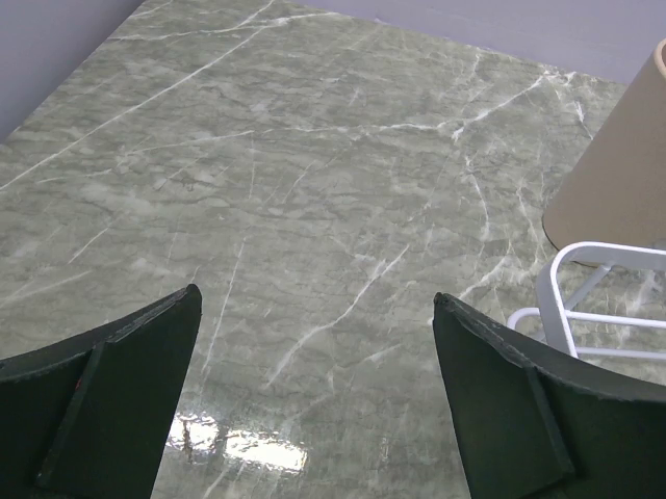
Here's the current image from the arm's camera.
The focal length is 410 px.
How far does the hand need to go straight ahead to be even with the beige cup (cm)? 9.8 cm
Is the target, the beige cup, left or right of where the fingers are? right
